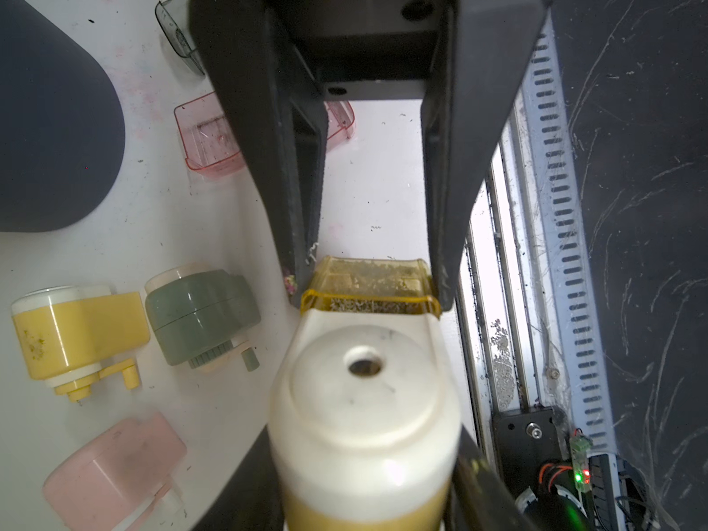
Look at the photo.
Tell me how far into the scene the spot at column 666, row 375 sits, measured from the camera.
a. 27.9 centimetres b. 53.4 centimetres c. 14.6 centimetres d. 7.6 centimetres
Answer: a. 27.9 centimetres
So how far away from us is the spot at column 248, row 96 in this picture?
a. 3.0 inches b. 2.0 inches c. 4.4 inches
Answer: a. 3.0 inches
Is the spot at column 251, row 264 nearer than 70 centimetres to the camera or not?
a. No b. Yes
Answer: b. Yes
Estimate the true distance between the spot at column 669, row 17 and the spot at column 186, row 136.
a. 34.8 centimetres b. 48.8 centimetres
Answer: b. 48.8 centimetres
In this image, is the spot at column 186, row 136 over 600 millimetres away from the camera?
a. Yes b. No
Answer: b. No
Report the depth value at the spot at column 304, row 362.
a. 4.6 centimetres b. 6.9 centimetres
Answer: b. 6.9 centimetres
